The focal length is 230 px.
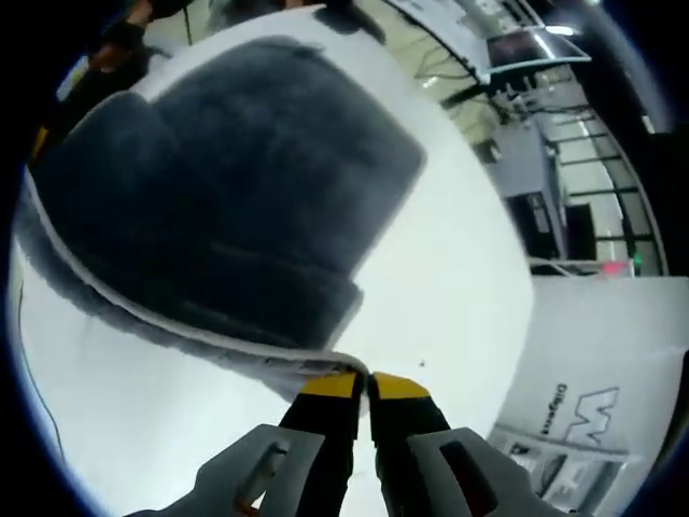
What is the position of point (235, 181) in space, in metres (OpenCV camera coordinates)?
(-0.117, -0.083, 0.180)

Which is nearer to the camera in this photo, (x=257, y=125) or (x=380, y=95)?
(x=257, y=125)

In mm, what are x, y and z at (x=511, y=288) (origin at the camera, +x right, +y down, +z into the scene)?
(436, 53, 548)

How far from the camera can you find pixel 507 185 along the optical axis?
1.663 metres

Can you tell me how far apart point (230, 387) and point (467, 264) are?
1.362ft

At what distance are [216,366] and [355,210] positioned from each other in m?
0.223

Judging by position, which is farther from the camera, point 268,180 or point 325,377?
point 268,180

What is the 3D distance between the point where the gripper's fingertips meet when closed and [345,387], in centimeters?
4.2

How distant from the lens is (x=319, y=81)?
8.75 inches

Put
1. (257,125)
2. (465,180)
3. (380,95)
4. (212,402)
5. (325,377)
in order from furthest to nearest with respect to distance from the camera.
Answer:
(465,180)
(380,95)
(257,125)
(212,402)
(325,377)

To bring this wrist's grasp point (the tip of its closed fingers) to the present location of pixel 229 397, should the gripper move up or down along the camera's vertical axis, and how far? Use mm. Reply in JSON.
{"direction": "down", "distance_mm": 74}

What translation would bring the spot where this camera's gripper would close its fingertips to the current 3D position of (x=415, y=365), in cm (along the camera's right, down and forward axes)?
(7.2, 9.0, 18.8)

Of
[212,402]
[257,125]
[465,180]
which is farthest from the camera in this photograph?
[465,180]

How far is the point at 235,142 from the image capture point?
0.576ft

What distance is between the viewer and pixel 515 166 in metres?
1.598

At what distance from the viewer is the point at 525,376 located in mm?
1680

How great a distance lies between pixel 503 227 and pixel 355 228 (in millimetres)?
468

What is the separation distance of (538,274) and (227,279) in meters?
2.893

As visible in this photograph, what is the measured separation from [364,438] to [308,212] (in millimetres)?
311

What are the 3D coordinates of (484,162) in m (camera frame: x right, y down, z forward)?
(1.212, -1.040, 1.787)

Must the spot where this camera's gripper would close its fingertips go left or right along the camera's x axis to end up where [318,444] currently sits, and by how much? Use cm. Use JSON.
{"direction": "left", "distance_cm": 2.4}

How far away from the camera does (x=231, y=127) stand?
0.171 meters

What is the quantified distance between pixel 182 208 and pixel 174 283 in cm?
6.7

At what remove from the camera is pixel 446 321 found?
356 mm

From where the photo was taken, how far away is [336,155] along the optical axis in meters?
0.241

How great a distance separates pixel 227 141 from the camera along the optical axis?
0.560ft

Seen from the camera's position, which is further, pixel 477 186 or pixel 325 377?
pixel 477 186
